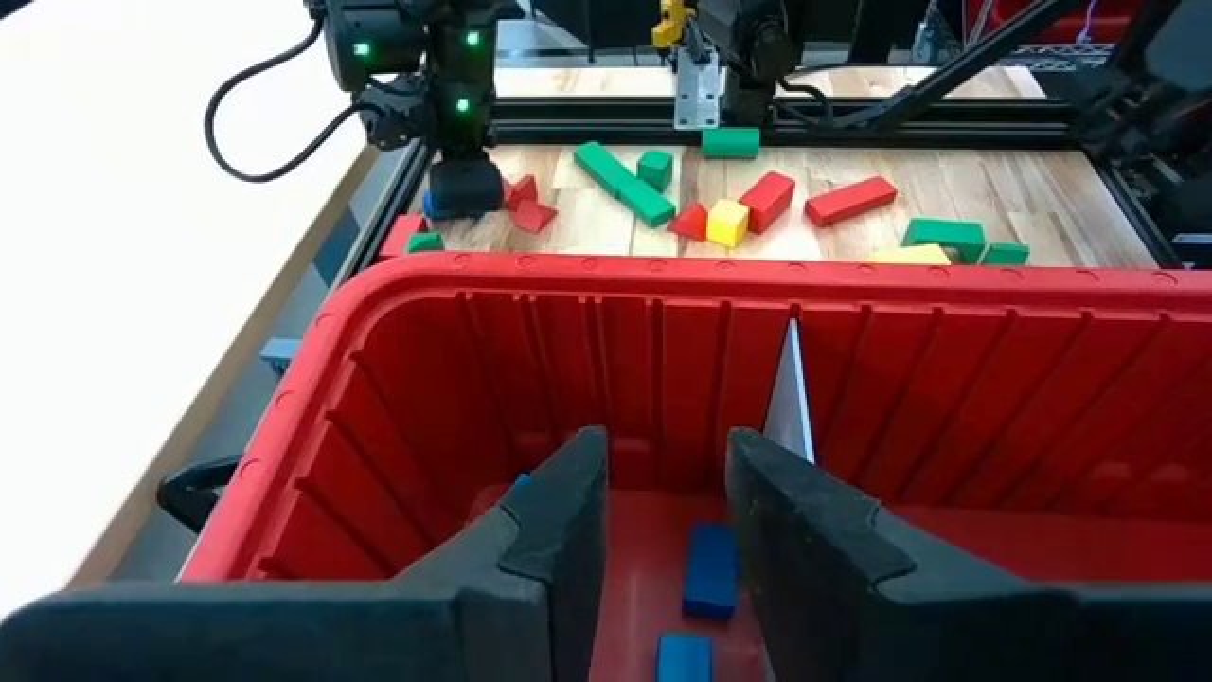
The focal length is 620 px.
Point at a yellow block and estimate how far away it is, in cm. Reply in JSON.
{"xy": [730, 211], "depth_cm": 58.0}
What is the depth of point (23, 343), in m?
0.509
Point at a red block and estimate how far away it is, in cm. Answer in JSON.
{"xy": [868, 196], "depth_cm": 60.5}
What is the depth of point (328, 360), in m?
0.266
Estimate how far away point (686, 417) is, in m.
0.354
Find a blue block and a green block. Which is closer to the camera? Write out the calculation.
Blue block: pixel (712, 567), depth ≈ 36.7 cm
Green block: pixel (949, 233), depth ≈ 54.7 cm
Depths: 36.7 < 54.7
Answer: blue block
